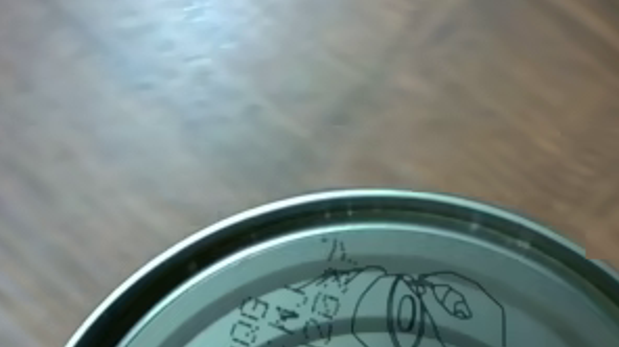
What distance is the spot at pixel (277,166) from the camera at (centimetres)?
~10.4 cm

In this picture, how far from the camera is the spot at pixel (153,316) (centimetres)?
~7.1 cm

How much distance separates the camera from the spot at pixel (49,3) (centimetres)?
~11.3 cm

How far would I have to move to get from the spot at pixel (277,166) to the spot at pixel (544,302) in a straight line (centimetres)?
~4.9 cm

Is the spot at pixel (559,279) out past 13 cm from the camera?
no

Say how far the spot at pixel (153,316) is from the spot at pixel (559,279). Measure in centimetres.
~4.2 cm

